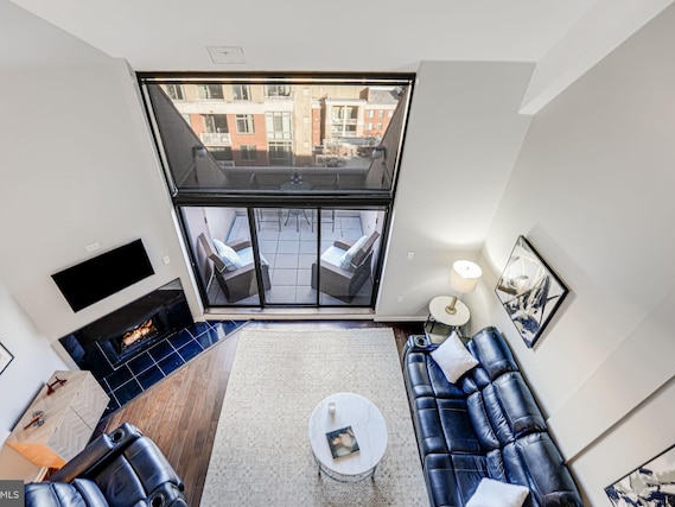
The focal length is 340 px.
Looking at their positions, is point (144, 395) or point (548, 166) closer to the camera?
point (548, 166)

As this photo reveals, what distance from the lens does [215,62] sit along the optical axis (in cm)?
313

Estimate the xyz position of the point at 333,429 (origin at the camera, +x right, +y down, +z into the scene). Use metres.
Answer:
(-0.05, 1.84, 3.53)

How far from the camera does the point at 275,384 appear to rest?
14.5 ft

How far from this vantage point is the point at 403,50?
9.96 feet

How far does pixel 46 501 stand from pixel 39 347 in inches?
76.9

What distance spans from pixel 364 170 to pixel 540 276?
2.19 m

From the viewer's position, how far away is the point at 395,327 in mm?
5336

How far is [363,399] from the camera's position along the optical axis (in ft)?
12.6

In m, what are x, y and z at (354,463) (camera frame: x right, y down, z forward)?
(0.15, 2.05, 3.31)

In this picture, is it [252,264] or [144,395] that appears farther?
[252,264]

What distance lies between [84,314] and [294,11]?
3942 mm

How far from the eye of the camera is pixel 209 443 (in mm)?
3848

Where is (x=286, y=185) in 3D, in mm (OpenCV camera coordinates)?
(-642, -838, 4161)

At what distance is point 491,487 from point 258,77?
14.3ft

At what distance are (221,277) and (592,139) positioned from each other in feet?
15.5

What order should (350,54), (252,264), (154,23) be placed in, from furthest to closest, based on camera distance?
(252,264), (350,54), (154,23)

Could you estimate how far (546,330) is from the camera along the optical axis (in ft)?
10.9

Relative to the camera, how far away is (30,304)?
3.43 metres

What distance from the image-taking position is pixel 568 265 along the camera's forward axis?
3055 mm

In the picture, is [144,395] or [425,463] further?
[144,395]

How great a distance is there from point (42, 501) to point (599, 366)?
166 inches

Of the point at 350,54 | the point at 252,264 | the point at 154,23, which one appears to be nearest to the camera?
the point at 154,23
